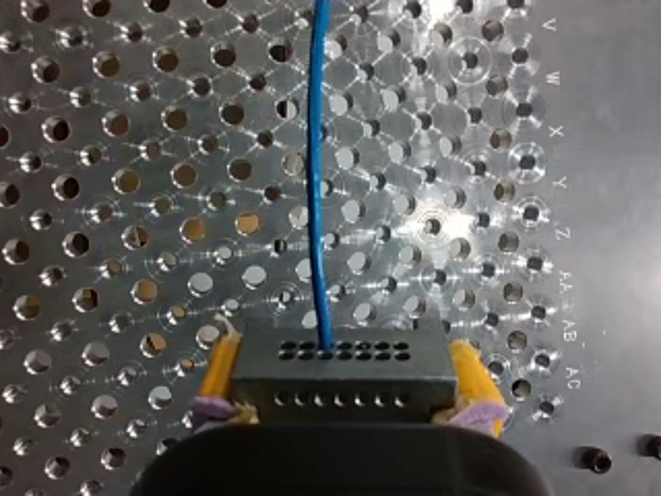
- depth at the point at x=447, y=325: 10 inches
- the point at x=606, y=430 depth (from camera): 10 inches
- the point at x=222, y=203 z-depth: 9 inches
- est. distance the point at x=65, y=356 to the point at x=447, y=325: 6 inches
- the point at x=65, y=356 distance from viewpoint: 9 inches
- the point at x=83, y=232 depth estimate: 9 inches
